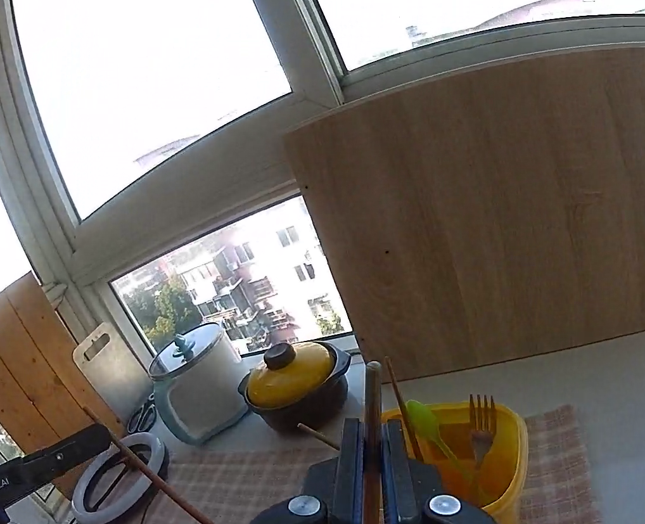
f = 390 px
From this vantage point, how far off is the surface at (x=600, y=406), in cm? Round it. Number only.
36
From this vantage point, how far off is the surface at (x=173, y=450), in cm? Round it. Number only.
65
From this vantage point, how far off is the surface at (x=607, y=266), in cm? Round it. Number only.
43
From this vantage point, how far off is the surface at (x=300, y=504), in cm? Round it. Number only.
7
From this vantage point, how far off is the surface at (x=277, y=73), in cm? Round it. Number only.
56
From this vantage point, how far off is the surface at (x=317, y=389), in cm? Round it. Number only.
53
